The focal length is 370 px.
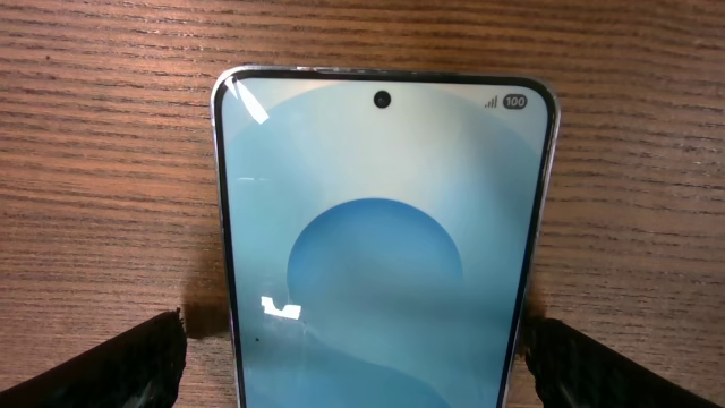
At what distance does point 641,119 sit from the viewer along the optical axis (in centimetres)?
8.2

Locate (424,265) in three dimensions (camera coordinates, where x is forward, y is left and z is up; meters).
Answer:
(0.087, -0.014, -0.014)

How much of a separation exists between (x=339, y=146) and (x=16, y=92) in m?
0.077

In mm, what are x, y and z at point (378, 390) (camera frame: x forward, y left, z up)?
(100, -4, -51)

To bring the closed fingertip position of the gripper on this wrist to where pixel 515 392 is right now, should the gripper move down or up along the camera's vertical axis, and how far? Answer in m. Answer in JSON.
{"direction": "down", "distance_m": 0.020}

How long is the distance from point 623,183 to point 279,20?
0.285 ft

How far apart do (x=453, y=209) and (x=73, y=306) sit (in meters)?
0.106

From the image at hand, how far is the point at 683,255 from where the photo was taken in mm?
90

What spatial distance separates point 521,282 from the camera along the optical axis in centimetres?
9.0

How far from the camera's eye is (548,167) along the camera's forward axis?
81mm

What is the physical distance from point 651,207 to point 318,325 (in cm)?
8.6

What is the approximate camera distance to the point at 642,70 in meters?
0.079

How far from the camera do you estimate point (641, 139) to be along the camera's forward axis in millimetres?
83

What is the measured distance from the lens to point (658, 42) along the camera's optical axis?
77 millimetres

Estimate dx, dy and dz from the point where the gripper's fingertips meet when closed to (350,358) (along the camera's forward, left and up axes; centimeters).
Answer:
(0.1, 0.2, -0.7)

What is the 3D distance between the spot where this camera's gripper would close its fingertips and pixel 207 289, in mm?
42

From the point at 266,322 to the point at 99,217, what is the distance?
5.0 cm

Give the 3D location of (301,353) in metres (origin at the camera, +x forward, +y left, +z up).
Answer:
(0.097, 0.016, -0.039)

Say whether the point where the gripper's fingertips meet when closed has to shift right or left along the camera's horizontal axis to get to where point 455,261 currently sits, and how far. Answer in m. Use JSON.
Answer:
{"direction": "right", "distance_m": 0.023}

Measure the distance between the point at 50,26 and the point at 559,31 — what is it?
111mm

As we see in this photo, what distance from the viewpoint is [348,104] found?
0.077 m

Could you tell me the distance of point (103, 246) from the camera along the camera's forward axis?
0.095m
